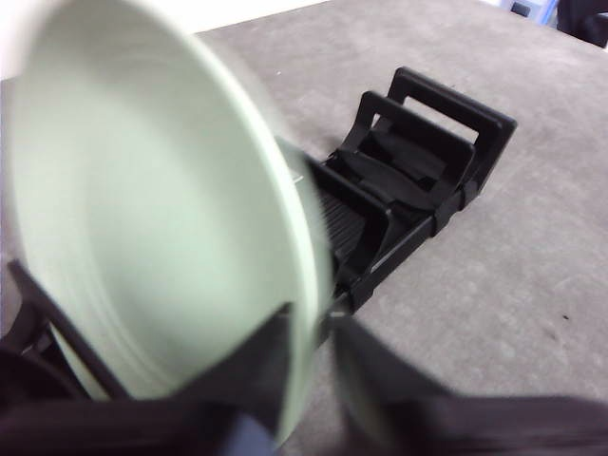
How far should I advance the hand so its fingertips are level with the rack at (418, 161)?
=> 10.1 inches
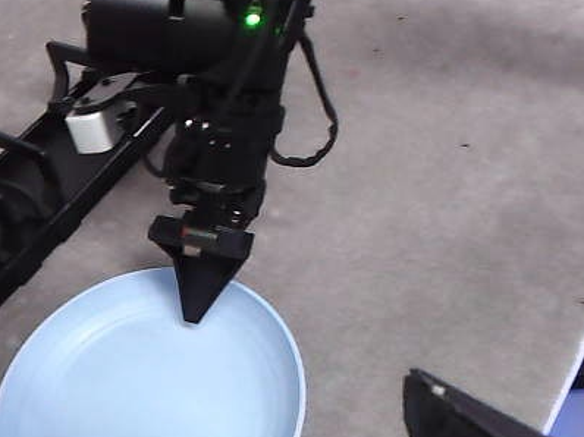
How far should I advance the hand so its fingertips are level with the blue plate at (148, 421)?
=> 9.8 inches
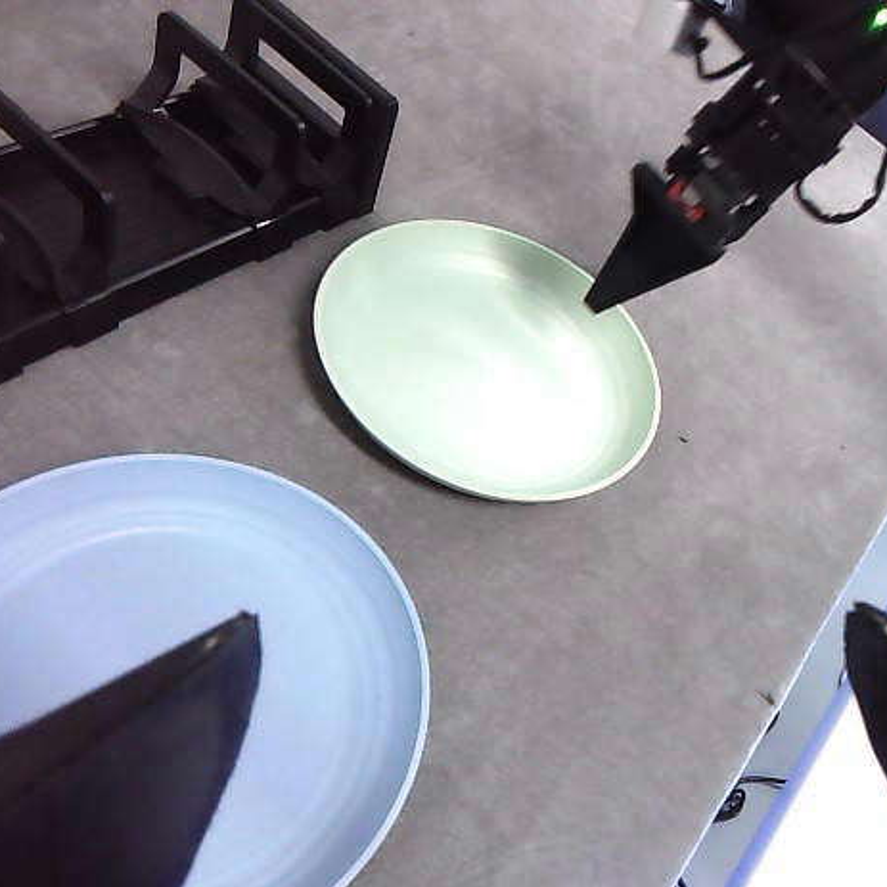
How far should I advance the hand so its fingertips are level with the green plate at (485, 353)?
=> 15.0 inches
